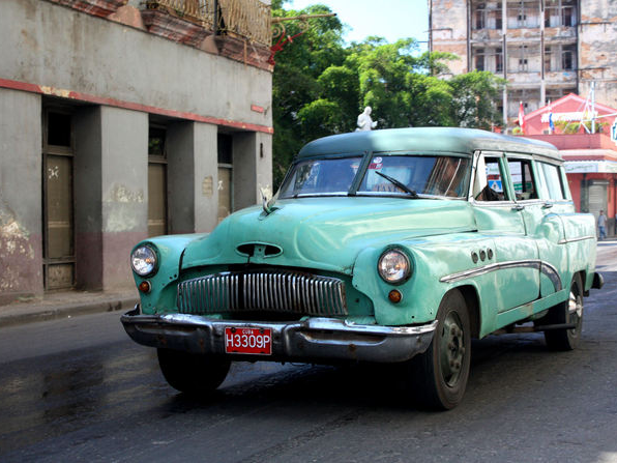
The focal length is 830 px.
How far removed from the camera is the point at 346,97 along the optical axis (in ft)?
129

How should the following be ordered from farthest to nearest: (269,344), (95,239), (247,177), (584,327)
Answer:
(247,177) > (95,239) > (584,327) > (269,344)

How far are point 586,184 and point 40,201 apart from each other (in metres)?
44.2

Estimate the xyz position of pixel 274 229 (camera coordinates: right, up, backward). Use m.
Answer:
(-0.21, 0.01, -5.13)

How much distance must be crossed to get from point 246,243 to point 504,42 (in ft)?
212

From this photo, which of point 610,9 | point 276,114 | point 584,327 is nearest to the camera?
point 584,327

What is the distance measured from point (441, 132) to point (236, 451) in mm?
3161

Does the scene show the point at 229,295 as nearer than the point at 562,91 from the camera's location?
Yes

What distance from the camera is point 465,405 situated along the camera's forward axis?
548cm

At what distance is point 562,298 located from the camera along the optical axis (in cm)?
738

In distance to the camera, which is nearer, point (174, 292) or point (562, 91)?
point (174, 292)

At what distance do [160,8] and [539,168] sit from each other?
9.62 metres

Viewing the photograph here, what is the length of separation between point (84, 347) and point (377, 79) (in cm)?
3149

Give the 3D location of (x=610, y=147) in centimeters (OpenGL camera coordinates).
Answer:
(1924, 535, -5337)

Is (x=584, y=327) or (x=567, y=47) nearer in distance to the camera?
(x=584, y=327)

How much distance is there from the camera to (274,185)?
1146 inches

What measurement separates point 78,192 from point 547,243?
31.6 feet

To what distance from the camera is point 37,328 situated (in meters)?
10.4

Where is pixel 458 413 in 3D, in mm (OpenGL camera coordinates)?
(937, -1141, -5230)

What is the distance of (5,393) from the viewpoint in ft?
20.5

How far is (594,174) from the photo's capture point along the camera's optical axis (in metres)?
51.7

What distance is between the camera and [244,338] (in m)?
4.94

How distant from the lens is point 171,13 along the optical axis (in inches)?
608
